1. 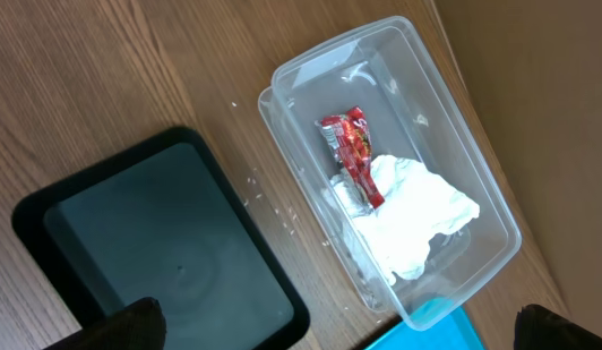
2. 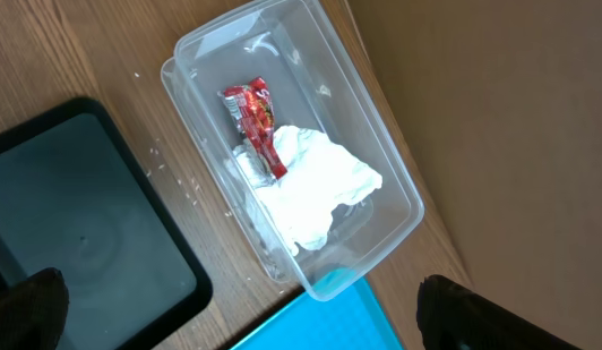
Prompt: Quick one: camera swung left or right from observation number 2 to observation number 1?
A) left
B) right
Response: A

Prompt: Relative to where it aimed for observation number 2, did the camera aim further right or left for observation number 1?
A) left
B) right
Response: A

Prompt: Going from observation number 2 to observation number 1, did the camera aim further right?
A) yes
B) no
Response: B

